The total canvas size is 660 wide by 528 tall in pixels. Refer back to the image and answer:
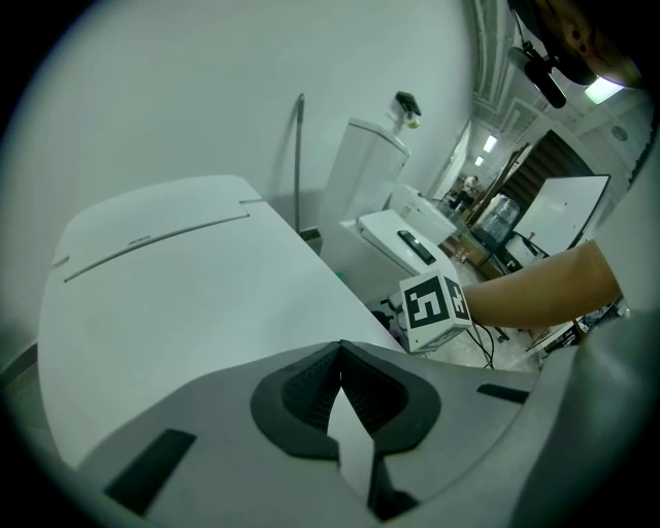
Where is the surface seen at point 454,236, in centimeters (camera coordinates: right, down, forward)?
(186.5, -44.9, 211.4)

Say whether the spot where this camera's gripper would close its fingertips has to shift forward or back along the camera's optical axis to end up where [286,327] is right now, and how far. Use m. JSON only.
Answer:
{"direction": "forward", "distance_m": 0.038}

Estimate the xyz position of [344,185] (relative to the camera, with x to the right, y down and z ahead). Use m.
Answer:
(0.029, -0.271, 0.494)

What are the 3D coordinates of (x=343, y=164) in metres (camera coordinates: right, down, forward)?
(0.025, -0.332, 0.463)

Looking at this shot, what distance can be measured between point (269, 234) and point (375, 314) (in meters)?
0.215

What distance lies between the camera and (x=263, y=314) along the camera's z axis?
0.146 metres

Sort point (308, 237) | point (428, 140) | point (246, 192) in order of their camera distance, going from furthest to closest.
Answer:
point (428, 140) → point (308, 237) → point (246, 192)

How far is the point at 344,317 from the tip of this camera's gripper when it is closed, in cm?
7.2

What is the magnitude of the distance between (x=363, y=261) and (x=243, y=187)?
436 millimetres

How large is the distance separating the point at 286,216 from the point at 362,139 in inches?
21.67

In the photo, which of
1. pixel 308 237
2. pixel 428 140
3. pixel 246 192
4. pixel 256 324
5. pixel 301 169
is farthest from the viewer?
pixel 428 140

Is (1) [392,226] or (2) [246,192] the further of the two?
(1) [392,226]

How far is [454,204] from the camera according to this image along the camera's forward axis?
4.628 m

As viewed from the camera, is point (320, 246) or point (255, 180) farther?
point (320, 246)

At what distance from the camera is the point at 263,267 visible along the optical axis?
0.182 meters

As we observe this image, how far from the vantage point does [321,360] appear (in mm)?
82

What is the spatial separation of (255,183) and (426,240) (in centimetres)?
78.9

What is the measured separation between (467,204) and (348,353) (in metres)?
6.366

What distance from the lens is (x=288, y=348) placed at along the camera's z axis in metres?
0.136

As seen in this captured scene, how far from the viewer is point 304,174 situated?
2.275ft

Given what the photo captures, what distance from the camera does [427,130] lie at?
1185mm

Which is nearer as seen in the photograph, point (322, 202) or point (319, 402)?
point (319, 402)

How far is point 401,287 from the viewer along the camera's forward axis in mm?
207

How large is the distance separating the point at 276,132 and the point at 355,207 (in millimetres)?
420

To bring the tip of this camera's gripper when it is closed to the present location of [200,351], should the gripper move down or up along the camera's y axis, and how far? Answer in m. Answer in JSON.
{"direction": "down", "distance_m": 0.020}

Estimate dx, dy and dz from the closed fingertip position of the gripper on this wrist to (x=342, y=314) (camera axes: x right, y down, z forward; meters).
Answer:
(0.000, 0.006, 0.074)

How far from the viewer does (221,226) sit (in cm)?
19.7
